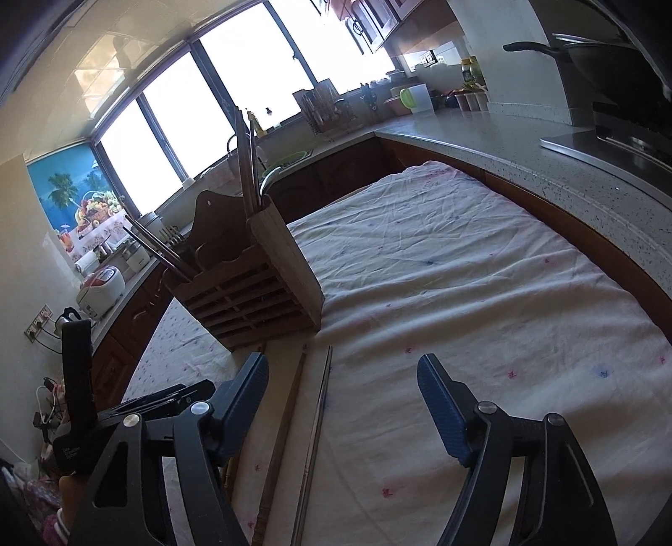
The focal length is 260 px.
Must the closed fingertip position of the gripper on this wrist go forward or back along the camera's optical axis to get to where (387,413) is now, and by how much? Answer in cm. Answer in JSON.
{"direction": "forward", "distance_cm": 4.8}

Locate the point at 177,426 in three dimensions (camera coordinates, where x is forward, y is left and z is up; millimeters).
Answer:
(60, 52, -43)

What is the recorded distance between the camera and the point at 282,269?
0.244 metres

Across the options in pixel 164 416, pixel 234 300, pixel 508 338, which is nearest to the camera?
pixel 164 416

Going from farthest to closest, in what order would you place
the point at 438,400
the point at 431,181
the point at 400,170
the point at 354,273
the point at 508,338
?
the point at 400,170 > the point at 431,181 > the point at 354,273 > the point at 508,338 > the point at 438,400

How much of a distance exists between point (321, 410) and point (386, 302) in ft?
0.421

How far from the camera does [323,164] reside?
121.0 centimetres

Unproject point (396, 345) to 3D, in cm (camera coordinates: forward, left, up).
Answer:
(22.2, -4.8, -5.1)

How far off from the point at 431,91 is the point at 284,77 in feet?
3.526

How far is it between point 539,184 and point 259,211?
333mm

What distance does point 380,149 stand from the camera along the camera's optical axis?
46.10 inches

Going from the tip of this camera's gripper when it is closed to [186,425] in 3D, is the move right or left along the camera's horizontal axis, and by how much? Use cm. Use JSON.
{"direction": "left", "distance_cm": 4.9}

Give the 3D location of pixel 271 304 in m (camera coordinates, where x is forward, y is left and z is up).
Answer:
(0.262, 0.072, -0.017)

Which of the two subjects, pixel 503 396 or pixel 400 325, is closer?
pixel 503 396

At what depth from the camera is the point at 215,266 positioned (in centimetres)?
23.7

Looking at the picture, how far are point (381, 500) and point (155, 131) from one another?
259.5 centimetres

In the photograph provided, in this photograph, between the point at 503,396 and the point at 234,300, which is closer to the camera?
the point at 503,396

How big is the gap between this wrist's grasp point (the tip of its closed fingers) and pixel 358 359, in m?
0.104

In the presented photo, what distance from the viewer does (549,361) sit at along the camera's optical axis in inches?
5.51

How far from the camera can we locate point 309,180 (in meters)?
1.255

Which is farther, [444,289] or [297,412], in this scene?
[444,289]

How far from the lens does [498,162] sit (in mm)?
304

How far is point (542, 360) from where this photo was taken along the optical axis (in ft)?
0.474

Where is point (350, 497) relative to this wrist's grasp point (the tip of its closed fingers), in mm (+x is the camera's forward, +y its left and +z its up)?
(5, -5, -106)

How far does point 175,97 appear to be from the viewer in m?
1.369

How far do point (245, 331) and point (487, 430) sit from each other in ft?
0.931

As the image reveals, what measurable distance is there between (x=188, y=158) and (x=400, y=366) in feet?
7.679
